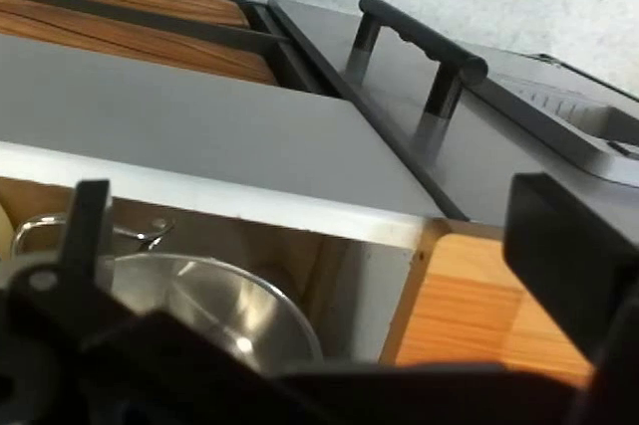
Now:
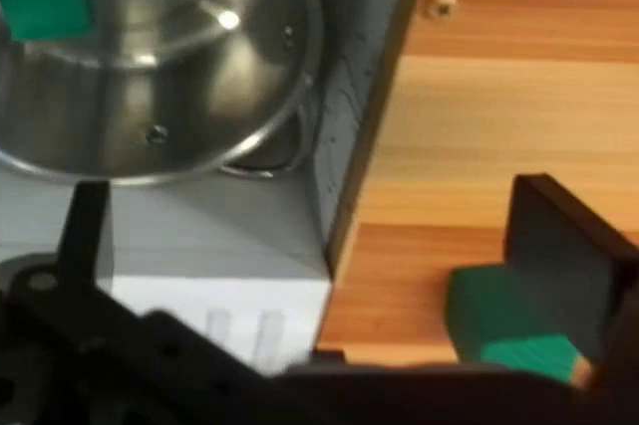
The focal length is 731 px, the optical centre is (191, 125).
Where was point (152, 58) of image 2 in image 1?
hidden
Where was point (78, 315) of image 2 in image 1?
on the gripper
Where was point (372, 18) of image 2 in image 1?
hidden
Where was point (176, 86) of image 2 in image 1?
hidden
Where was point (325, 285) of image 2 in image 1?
out of view
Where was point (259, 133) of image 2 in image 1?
out of view
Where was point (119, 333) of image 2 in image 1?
on the gripper
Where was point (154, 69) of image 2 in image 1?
hidden
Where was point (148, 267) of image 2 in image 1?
out of view
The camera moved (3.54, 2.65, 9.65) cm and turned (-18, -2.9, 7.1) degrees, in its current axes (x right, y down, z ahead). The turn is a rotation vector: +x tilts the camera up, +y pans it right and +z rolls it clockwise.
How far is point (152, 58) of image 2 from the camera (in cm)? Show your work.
Match in image 1: hidden, so can't triangulate
Depth by eye ≈ 27.3 cm
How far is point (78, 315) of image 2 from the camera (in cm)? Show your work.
Match in image 1: it moves with the camera, so can't triangulate
Depth by eye ≈ 10.2 cm
